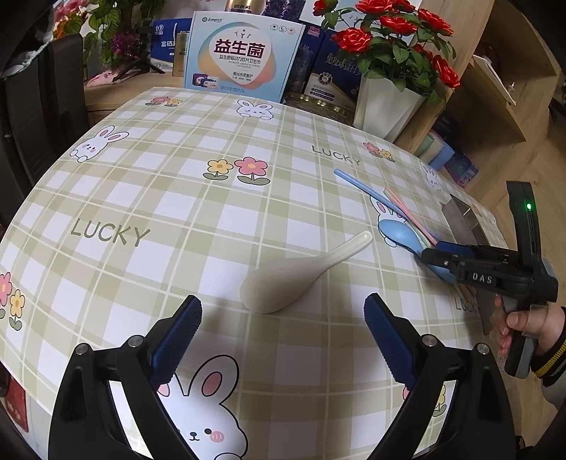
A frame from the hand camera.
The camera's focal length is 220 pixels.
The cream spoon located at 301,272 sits 18.8 cm from the camera.
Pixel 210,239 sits 18.4 cm from the camera.
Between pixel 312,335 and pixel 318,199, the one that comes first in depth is pixel 312,335.
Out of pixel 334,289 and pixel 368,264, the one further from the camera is pixel 368,264.
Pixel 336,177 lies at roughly 29.8 cm from the camera.
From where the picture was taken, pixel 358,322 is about 17.4 cm away.
